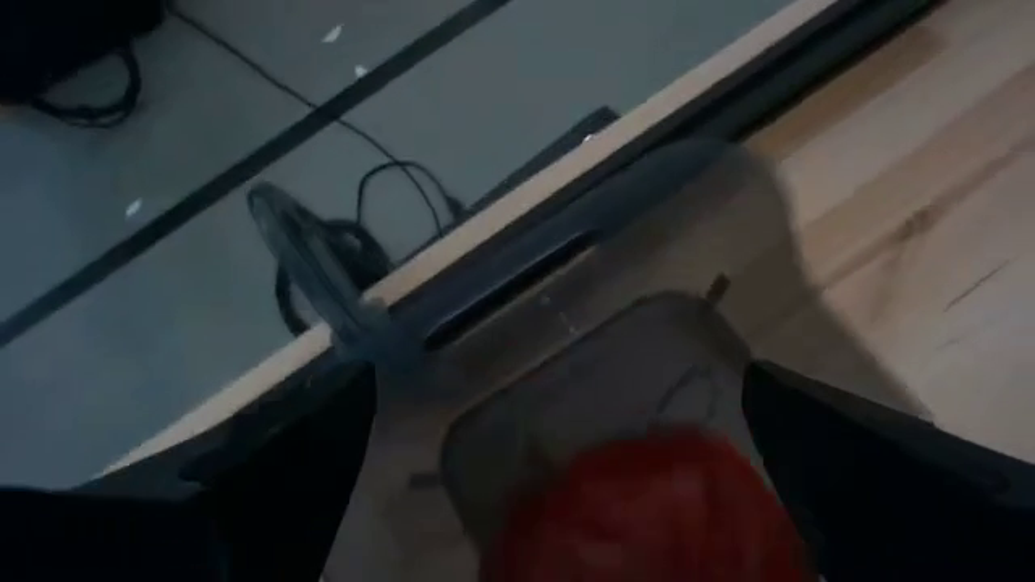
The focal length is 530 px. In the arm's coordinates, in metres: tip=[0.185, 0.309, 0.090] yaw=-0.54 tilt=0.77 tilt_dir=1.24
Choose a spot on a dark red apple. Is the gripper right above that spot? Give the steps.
Dark red apple: pixel (649, 510)
Where the gripper would land: (598, 440)
Gap right in the picture ≈ 0.014 m
Gap up in the picture ≈ -0.024 m
Picture right, in the arm's axes = (cos(yaw), sin(yaw)) = (cos(-0.54), sin(-0.54)) = (0.858, -0.514)
Picture up, in the arm's axes = (-sin(yaw), cos(yaw)) = (0.514, 0.858)
Move = gap right × picture right + gap up × picture up = 0.014 × (0.858, -0.514) + (-0.024) × (0.514, 0.858) = (0.000, -0.028) m
New position = tip + move = (0.185, 0.309) + (0.000, -0.028) = (0.185, 0.281) m
Distance to move = √(0.000² + (-0.028)²) = 0.028 m
Lined up (within 0.02 m)? 0.028 ≥ 0.02, so no
